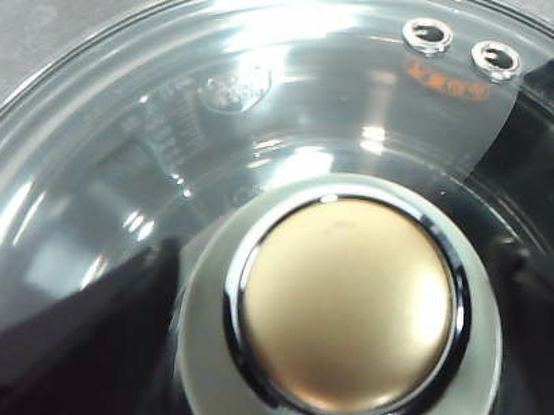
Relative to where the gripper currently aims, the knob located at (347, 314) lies 0.2 cm right and 0.1 cm down.
